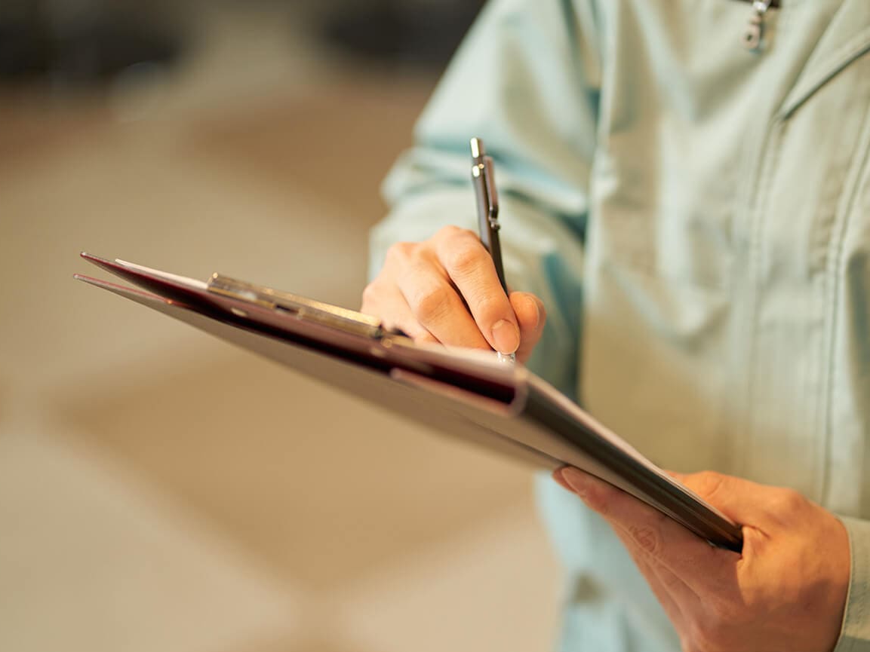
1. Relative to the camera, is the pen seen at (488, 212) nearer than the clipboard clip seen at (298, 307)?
no
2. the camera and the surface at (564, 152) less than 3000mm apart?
yes
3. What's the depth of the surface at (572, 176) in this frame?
1101mm
